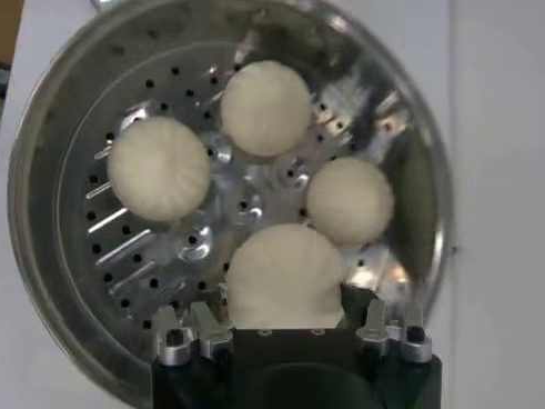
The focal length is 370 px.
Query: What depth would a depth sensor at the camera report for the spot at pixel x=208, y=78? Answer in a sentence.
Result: That's 12.5 in.
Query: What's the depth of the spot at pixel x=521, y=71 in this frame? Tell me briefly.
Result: 24.0 in or so.
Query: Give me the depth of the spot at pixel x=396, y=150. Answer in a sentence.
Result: It's 12.0 in away.
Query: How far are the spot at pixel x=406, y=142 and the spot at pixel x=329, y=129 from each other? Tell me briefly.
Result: Straight line: 2.7 in.
